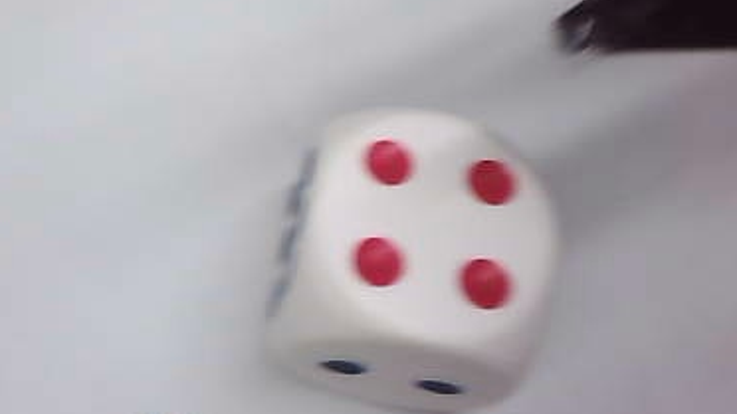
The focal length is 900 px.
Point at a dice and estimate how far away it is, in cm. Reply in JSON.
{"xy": [421, 244], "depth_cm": 26.9}
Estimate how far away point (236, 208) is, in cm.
35.6
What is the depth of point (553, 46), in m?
0.414
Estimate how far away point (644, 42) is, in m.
0.224
